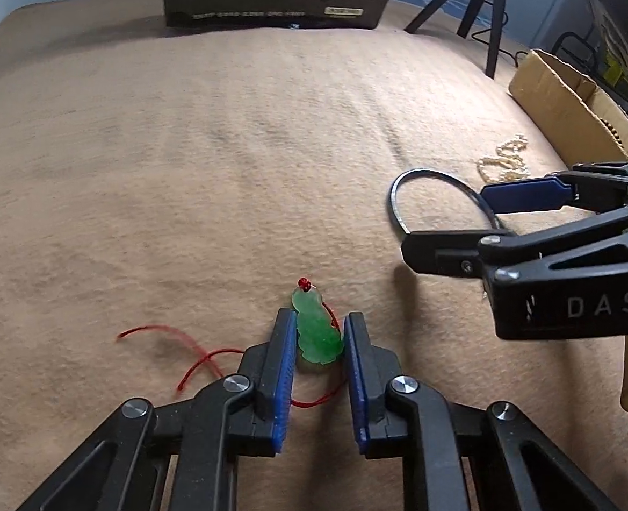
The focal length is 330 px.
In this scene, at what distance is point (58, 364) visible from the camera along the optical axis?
0.312 feet

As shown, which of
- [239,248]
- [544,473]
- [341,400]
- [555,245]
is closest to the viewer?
[544,473]

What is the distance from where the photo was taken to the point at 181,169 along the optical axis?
15.3cm

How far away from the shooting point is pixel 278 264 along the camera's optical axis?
5.41 inches

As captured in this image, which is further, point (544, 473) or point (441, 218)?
point (441, 218)

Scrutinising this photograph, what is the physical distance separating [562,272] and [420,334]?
0.07m

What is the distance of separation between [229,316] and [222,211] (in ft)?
0.16

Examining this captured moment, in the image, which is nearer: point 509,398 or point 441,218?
point 509,398

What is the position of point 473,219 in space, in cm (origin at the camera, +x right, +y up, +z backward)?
(9.1, 2.0, -17.3)

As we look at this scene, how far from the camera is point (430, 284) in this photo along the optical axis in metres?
0.15

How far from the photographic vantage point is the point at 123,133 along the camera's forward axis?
0.16m

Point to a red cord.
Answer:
[206, 356]

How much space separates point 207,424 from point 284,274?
3.08 inches

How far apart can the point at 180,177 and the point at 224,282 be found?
0.06 meters

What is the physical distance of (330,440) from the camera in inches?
4.19

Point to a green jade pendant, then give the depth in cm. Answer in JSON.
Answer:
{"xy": [315, 331], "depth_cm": 12.2}

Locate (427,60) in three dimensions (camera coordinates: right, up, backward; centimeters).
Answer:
(11.9, 20.2, -28.8)

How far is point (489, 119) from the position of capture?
0.25 metres

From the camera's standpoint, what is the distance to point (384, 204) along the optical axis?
0.17 m
